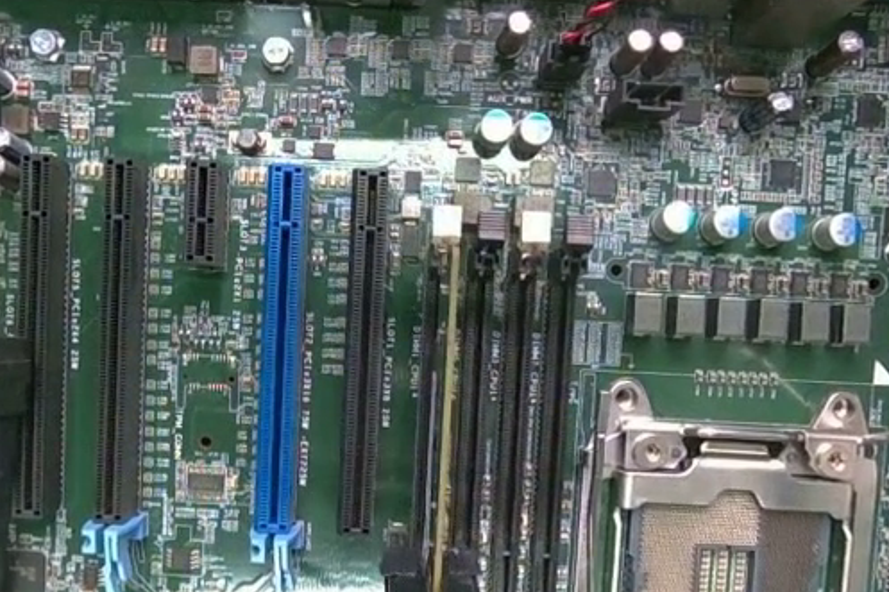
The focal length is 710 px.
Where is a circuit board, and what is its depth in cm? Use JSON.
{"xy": [743, 329], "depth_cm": 17.3}
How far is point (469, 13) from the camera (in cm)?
17.8
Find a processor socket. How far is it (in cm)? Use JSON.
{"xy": [727, 544], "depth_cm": 18.1}
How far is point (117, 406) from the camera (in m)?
0.178
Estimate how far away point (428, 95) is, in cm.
17.9
